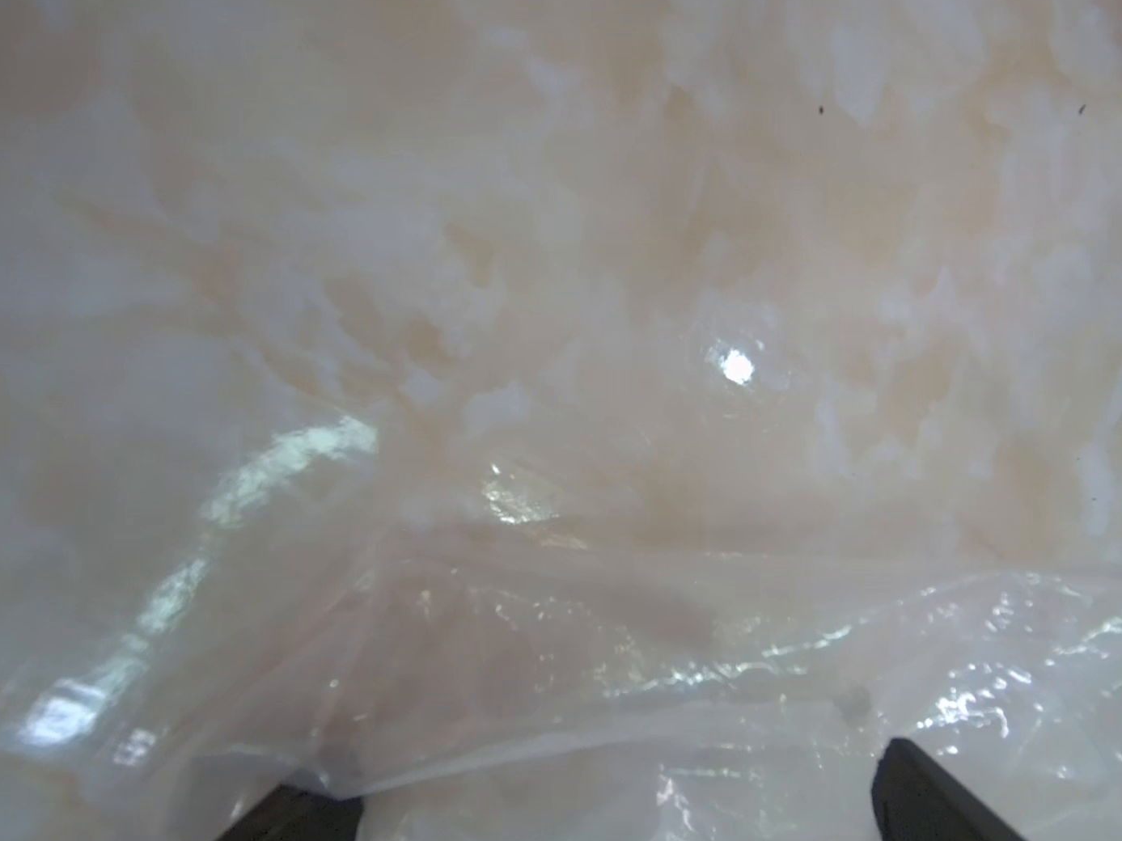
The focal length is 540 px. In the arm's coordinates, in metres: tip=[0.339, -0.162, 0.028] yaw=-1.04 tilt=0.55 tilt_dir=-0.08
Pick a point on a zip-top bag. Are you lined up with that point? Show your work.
Zip-top bag: pixel (612, 679)
Where the gripper would land: (594, 716)
Error right in the picture ~ 0.005 m
Error up in the picture ~ 0.006 m
Picture right, in the arm's axes = (cos(yaw), sin(yaw)) = (cos(-1.04), sin(-1.04)) = (0.506, -0.862)
Picture up, in the arm's axes = (-sin(yaw), cos(yaw)) = (0.862, 0.506)
Move = error right * picture right + error up * picture up = 0.005 * (0.506, -0.862) + 0.006 * (0.862, 0.506) = (0.008, -0.001) m
New position = tip + move = (0.339, -0.162) + (0.008, -0.001) = (0.347, -0.163) m
Length of the move = sqrt(0.008**2 + (-0.001)**2) = 0.008 m
Lined up (within 0.02 m)? 0.008 < 0.02, so yes
